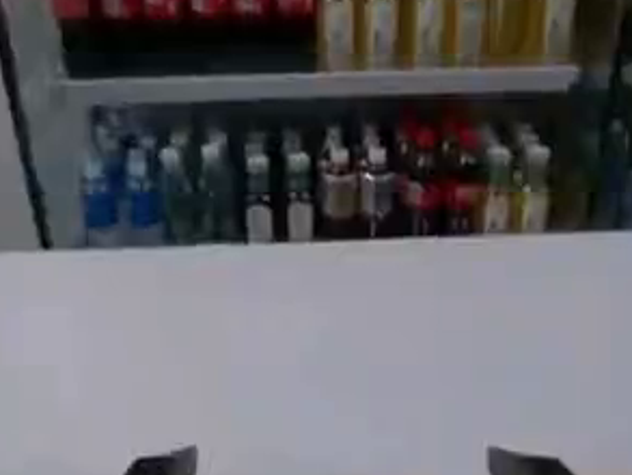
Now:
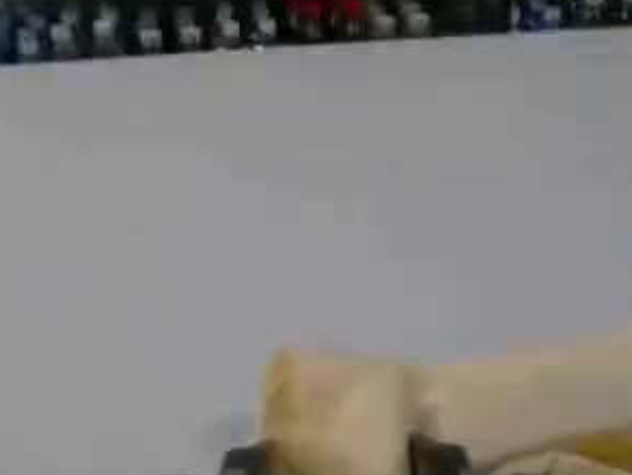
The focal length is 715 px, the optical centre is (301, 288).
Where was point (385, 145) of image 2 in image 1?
[547, 401]
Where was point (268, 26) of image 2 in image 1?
[378, 155]
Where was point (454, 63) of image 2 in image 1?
[616, 270]
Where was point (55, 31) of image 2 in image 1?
[164, 152]
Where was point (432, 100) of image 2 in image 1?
[598, 328]
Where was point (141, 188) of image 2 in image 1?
[253, 454]
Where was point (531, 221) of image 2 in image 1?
out of view
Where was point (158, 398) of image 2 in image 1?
out of view
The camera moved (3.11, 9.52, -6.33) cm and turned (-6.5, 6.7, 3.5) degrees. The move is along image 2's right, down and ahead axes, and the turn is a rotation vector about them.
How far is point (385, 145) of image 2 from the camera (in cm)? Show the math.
Same point in image 1: (547, 401)
Lens distortion: small
With the camera's turn undone = (547, 401) rotated by (6.5, -6.7, -3.5) degrees = (458, 305)
Disparity in y = 305 - 145 = 160 px
Pixels from centre = 305 - 288 = 17 px
Depth = (focal length * move down - pixels from centre * move ahead) / disparity = (715 * 9.52 - 17 * (-6.33)) / 160 = (6806.8 - (-107.61)) / 160 = 6914.41 / 160 = 43.2 cm
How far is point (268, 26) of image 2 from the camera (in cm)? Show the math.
Same point in image 1: (378, 155)
Lens distortion: small
With the camera's turn undone = (378, 155) rotated by (6.5, -6.7, -3.5) degrees = (284, 68)
Disparity in y = 68 - 26 = 42 px
Pixels from centre = 68 - 288 = -220 px
Depth = (focal length * move down - pixels from centre * move ahead) / disparity = (715 * 9.52 - (-220) * (-6.33)) / 42 = (6806.8 - 1392.6) / 42 = 5414.2 / 42 = 128.9 cm
